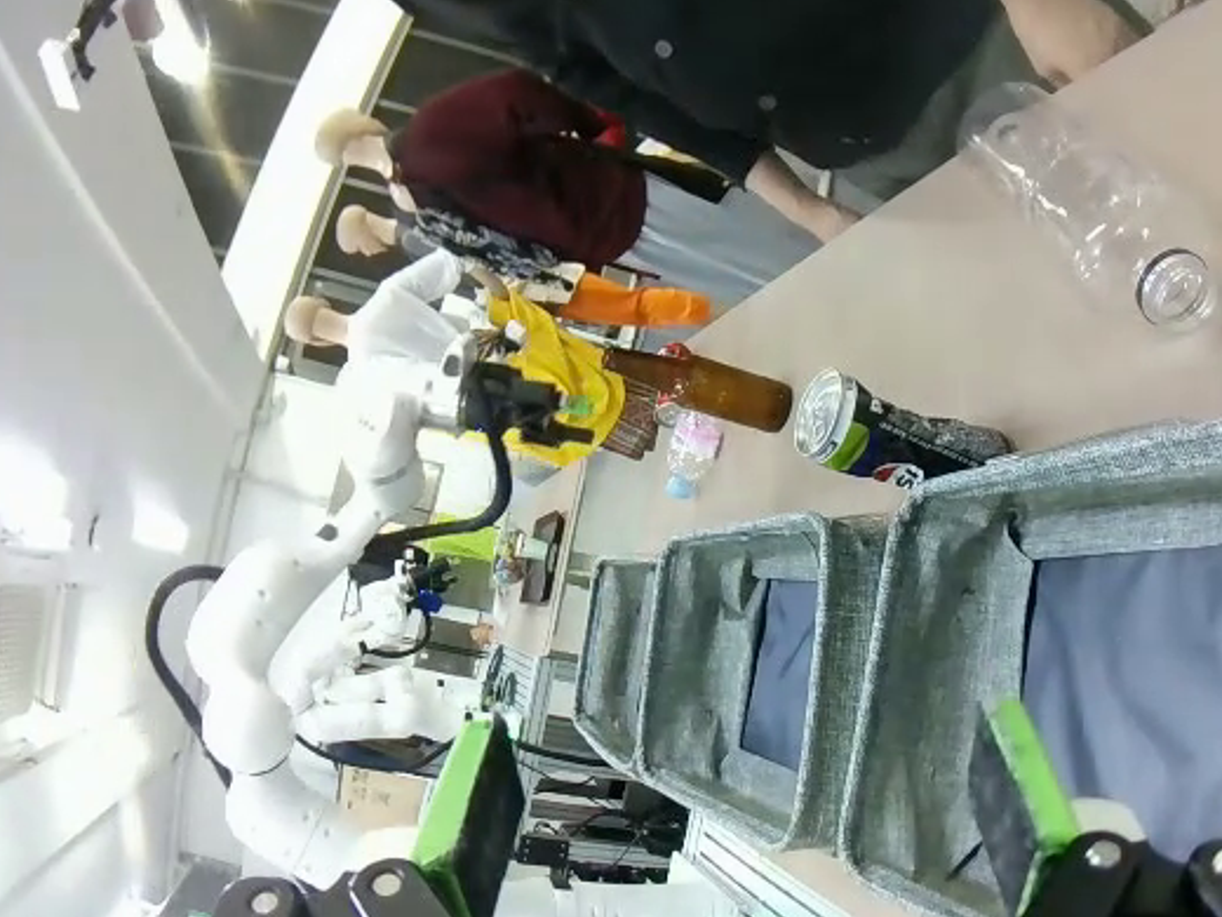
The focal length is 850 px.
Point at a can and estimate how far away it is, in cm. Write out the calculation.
Location: (851, 431)
Edge pixels: (885, 481), (910, 412)
Apparent size = sqrt((910 - 885)^2 + (481 - 412)^2) = 73 px
Actual size ≈ 4.4 cm
Distance = focal length * actual size / apparent size = 850 * 4.4 / 73 = 51.2 cm
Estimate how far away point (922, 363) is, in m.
0.634
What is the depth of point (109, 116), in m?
2.169
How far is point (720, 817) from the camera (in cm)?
58.7
